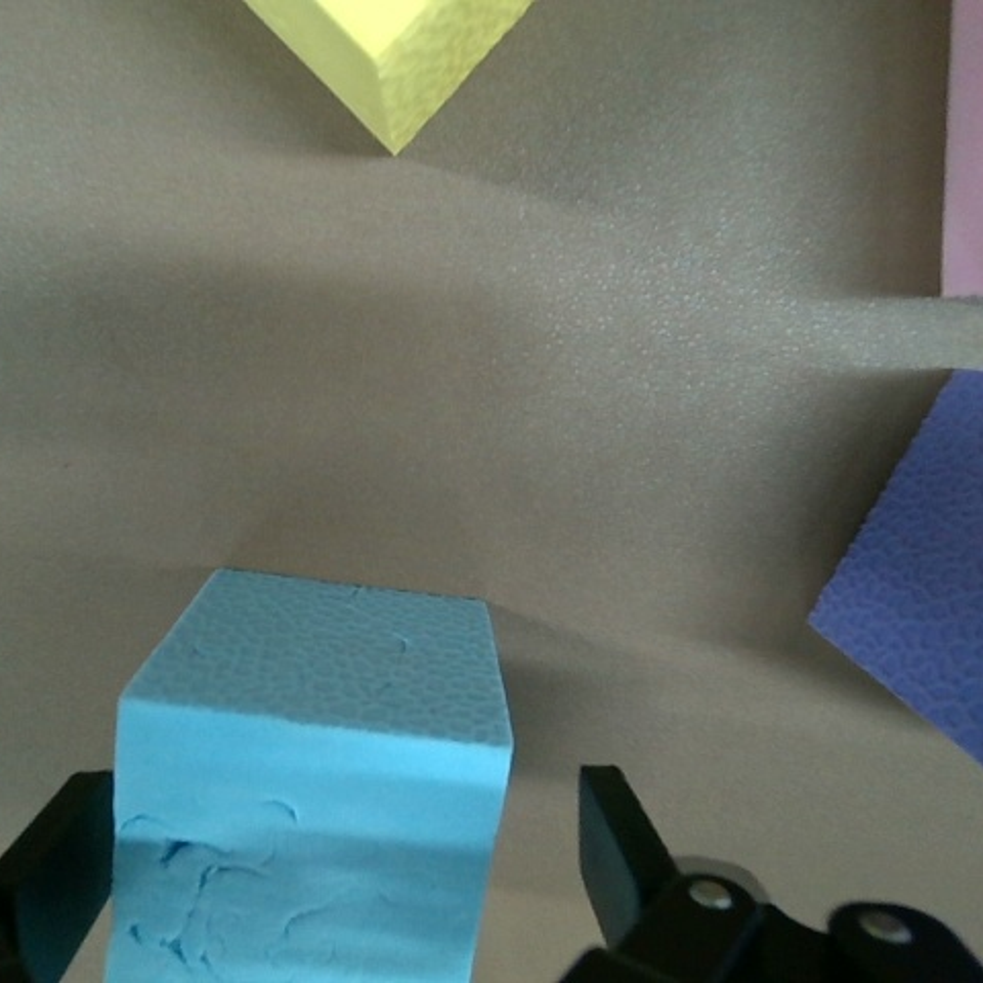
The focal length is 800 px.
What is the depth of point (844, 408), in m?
0.158
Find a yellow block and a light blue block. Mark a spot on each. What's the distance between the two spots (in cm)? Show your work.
Yellow block: pixel (392, 56), depth ≈ 9.8 cm
Light blue block: pixel (316, 742), depth ≈ 11.6 cm
Difference across the image ≈ 9.1 cm
Depth difference = 11.6 - 9.8 = 1.8 cm
Distance = √(difference across the image² + depth difference²) = √(9.1² + 1.8²) = 9.3 cm
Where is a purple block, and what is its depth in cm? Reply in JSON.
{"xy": [934, 603], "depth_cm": 13.8}
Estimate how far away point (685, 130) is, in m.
0.147
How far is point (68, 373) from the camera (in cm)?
16.1
